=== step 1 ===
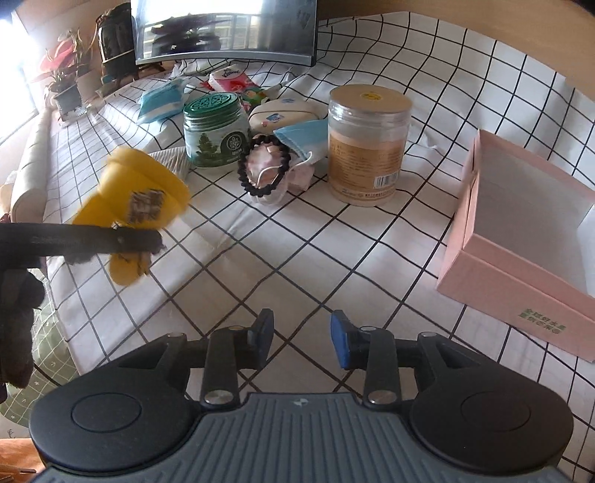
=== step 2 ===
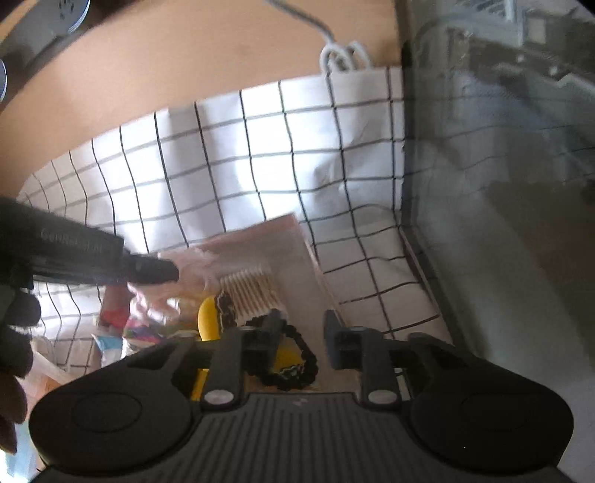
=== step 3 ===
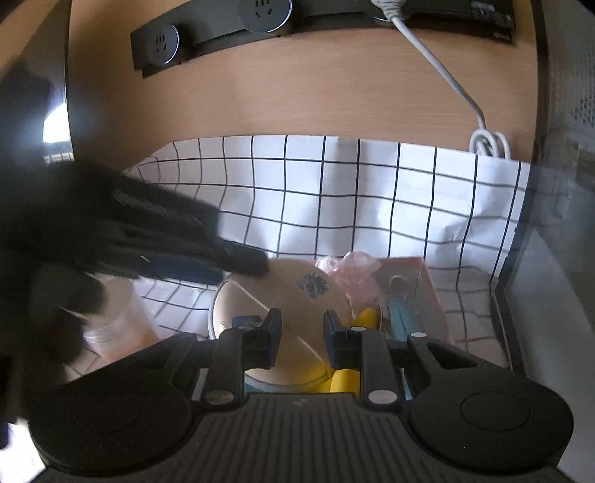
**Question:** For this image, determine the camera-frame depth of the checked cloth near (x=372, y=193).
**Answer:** approximately 32.3 cm

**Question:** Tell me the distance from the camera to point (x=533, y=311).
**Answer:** approximately 18.8 cm

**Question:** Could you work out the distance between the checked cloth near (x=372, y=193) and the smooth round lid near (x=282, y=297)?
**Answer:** approximately 22.9 cm

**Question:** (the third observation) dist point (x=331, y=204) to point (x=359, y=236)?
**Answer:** approximately 5.7 cm

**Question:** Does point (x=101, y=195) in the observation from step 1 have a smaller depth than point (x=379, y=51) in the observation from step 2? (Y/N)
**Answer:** Y

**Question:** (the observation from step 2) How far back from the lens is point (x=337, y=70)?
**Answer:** approximately 18.5 cm

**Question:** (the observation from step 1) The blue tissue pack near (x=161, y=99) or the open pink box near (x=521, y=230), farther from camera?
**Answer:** the blue tissue pack

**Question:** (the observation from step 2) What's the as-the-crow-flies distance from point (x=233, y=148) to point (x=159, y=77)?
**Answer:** approximately 11.3 cm

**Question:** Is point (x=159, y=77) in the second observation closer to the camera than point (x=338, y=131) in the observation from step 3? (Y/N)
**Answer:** Y

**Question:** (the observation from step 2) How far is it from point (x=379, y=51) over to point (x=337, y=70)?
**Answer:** approximately 6.7 cm

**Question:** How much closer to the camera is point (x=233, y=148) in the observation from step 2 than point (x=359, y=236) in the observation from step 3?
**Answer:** 8.1 cm

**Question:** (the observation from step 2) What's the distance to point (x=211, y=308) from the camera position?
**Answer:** approximately 15.0 cm

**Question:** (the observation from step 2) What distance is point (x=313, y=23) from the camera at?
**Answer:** approximately 15.5 cm

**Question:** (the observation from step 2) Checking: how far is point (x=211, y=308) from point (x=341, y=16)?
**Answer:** approximately 26.2 cm

